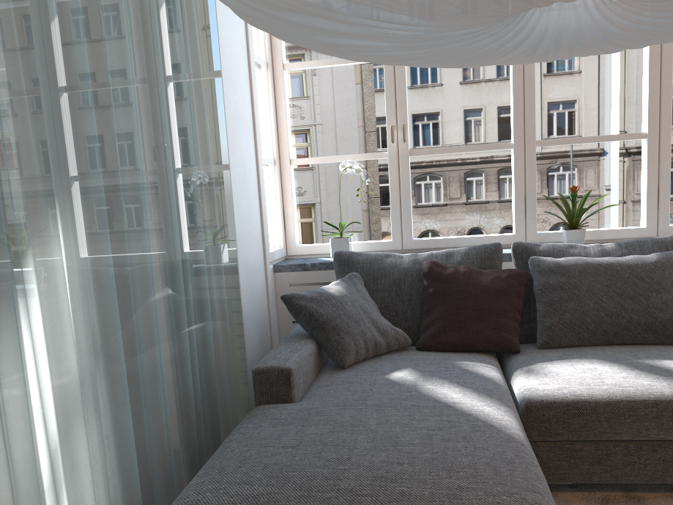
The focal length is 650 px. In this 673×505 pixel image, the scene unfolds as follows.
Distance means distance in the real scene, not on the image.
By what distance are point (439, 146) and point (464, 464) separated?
58679 millimetres

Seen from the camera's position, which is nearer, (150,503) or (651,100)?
(150,503)

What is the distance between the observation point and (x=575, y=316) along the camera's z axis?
280 centimetres

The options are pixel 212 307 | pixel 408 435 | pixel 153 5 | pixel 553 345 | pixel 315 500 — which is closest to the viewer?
pixel 315 500

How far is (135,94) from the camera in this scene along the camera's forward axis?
6.62ft

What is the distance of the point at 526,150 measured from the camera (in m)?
3.62

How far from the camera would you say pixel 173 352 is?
2.16 metres

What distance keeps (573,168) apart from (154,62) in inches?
2193

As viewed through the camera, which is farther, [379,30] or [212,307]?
[212,307]

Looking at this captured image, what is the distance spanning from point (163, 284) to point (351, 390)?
2.57 ft

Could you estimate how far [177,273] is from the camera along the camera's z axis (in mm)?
2241

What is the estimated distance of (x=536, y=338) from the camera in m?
2.97

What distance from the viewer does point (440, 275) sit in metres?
3.01

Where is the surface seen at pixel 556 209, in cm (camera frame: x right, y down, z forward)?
(1832, -354, 5459)

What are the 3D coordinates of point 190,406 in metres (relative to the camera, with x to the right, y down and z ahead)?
(-0.52, 0.55, 2.27)

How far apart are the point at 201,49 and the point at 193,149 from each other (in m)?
0.44

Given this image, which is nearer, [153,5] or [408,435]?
[408,435]

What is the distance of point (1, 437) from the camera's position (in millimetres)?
1285

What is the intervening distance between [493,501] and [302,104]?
6192 cm

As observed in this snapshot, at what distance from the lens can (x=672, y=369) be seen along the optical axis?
94.4 inches

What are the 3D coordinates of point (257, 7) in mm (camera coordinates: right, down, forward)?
(-152, -468, 1289)

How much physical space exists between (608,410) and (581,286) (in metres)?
0.79

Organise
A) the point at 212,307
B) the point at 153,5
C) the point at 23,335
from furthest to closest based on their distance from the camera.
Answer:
the point at 212,307 → the point at 153,5 → the point at 23,335
